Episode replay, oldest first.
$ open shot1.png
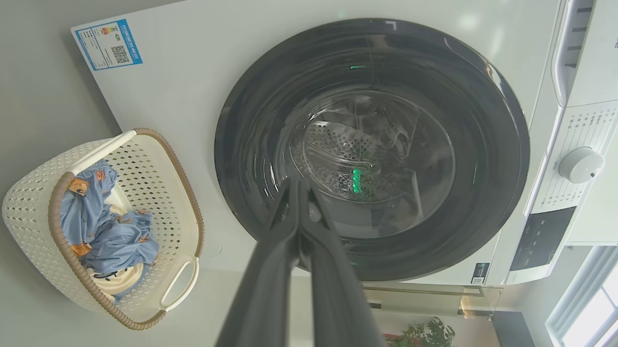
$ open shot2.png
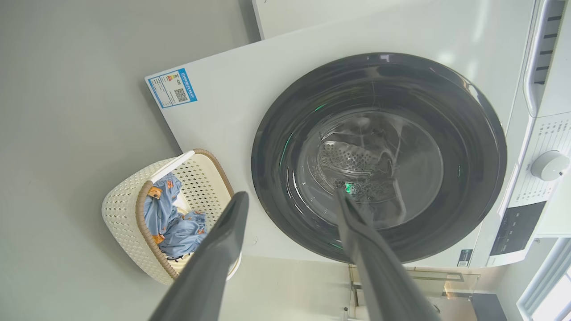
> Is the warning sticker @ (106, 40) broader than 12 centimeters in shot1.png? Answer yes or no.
no
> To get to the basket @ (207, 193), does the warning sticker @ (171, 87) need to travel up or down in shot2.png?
down
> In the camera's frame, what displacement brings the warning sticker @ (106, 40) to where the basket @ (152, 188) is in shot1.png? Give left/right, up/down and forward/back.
2.4 centimeters to the right, 25.5 centimeters down, 10.9 centimeters forward
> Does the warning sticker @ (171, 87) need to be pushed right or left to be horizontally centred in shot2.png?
right
